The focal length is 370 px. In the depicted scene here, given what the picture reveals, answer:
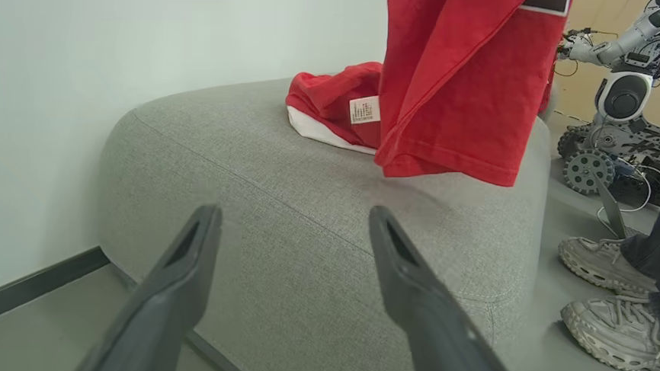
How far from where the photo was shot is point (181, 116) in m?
0.452

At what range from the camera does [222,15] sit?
0.596m

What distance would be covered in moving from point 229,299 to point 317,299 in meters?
0.117

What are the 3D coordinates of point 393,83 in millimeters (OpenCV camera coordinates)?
(58, -93, 350)

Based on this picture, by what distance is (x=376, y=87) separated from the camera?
1.365ft

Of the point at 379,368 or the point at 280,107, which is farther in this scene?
the point at 280,107

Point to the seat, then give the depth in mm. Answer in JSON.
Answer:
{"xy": [290, 234], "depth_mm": 357}

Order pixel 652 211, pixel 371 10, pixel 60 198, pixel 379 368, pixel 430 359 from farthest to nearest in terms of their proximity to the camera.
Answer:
pixel 652 211 → pixel 371 10 → pixel 60 198 → pixel 379 368 → pixel 430 359

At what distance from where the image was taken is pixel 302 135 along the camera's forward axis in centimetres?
45.3

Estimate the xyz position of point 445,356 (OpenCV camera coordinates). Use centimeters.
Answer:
(2.4, 3.6, 7.8)

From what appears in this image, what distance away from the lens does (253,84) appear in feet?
2.020

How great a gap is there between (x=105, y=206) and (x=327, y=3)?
1.979 ft

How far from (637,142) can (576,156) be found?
9.57 inches

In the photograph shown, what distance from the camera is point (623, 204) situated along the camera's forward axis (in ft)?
5.148

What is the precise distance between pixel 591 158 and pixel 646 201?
0.848 ft

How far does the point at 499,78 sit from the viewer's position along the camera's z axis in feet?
1.044

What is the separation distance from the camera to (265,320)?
0.379 m

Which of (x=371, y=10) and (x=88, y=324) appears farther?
(x=371, y=10)
